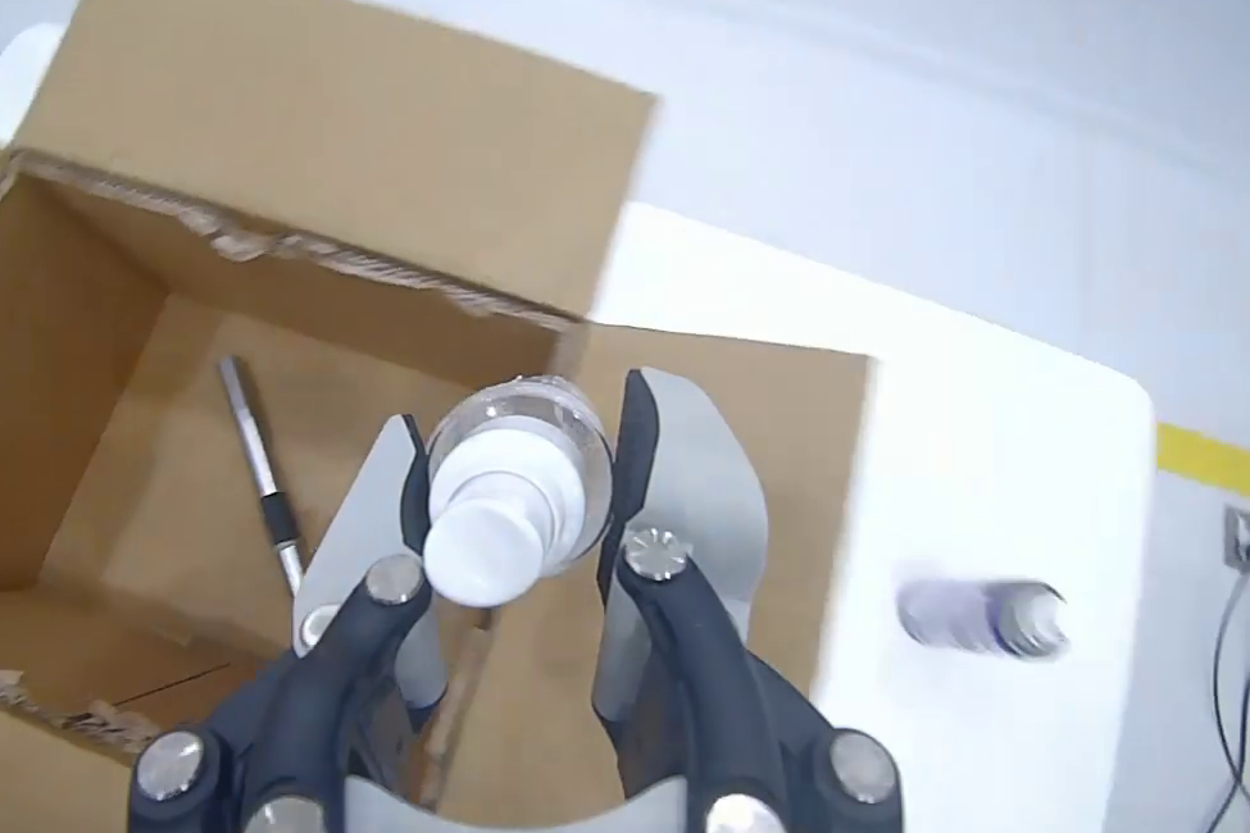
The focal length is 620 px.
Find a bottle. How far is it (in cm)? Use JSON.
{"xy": [976, 617], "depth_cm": 34.8}
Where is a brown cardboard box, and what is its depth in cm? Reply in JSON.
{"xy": [1, 504], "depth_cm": 36.3}
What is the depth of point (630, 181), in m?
0.295
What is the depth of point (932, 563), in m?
0.417
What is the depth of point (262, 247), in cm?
30.2
